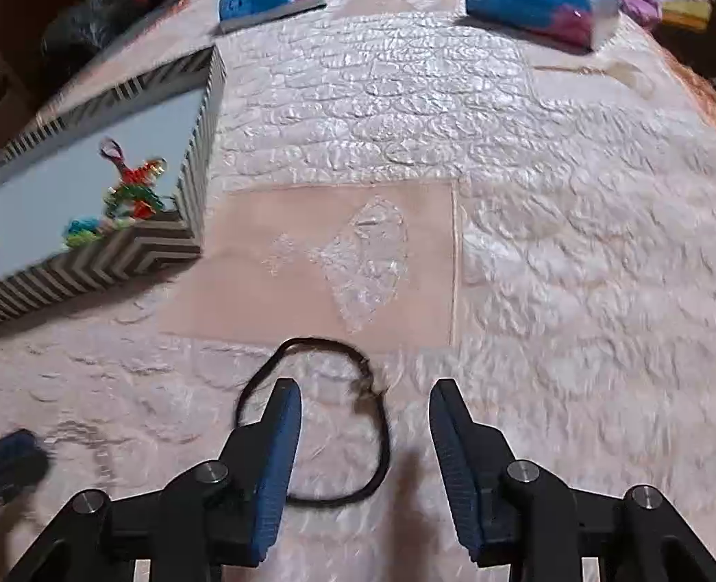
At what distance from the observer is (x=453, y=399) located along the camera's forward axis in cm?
10.8

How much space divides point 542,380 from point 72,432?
0.697ft

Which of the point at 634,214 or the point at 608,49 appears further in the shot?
the point at 608,49

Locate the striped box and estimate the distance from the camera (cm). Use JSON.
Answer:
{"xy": [114, 264], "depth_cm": 20.3}

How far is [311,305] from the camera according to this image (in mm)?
183

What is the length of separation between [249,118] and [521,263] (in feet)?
0.73

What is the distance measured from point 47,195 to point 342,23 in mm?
339

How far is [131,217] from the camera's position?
241 millimetres

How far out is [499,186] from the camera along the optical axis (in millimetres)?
206

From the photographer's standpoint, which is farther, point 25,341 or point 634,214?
point 25,341

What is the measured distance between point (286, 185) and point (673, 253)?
0.690 feet

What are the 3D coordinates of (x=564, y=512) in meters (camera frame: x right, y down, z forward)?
(0.038, 0.041, 0.063)

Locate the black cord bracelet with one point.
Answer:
(385,450)

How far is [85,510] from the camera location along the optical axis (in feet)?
0.20

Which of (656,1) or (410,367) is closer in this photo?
(410,367)

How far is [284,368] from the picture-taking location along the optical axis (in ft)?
0.55

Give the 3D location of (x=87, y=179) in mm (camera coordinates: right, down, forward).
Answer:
(-226, -92, 292)

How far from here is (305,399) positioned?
0.521 feet

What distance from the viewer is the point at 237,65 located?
364 mm
